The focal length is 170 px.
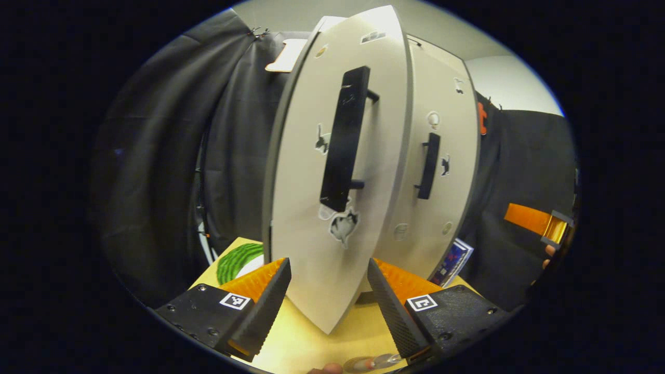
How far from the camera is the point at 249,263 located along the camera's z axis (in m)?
0.42

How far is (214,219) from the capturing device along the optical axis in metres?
0.62

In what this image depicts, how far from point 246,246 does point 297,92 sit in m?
0.54

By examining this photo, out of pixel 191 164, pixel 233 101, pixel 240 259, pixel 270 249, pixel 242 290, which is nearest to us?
pixel 242 290

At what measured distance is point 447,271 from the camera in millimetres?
373

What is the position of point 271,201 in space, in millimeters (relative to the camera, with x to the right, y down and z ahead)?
(-128, 27, 332)

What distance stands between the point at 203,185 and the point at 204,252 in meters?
0.43

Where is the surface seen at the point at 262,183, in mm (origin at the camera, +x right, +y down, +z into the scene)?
(-311, -35, 687)

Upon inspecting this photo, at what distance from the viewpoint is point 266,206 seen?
333mm

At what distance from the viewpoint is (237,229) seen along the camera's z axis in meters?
0.72

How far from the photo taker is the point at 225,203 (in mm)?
647

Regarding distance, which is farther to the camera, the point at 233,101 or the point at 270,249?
the point at 233,101

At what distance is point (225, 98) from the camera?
52.7cm

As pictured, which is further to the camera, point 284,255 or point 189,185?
point 189,185

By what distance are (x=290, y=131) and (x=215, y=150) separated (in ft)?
1.70

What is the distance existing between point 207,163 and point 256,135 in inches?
10.40

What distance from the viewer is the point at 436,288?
74 millimetres

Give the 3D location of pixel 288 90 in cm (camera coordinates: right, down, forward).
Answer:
(-9.2, -23.7, 28.2)

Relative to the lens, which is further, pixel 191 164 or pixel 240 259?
pixel 191 164

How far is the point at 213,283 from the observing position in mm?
330

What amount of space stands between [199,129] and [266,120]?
304mm

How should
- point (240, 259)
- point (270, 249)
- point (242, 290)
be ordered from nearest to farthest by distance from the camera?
point (242, 290)
point (270, 249)
point (240, 259)

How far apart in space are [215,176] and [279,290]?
2.278 ft
